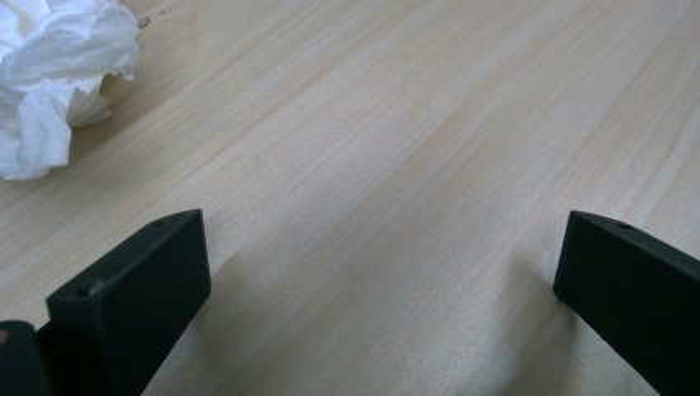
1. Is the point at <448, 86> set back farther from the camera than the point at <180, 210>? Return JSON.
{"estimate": true}
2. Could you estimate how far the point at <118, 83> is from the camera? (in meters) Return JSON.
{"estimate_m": 0.133}
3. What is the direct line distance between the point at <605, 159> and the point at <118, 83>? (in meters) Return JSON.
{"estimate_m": 0.176}
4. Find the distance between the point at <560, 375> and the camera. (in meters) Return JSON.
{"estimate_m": 0.091}
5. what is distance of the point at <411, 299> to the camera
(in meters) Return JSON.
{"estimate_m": 0.099}
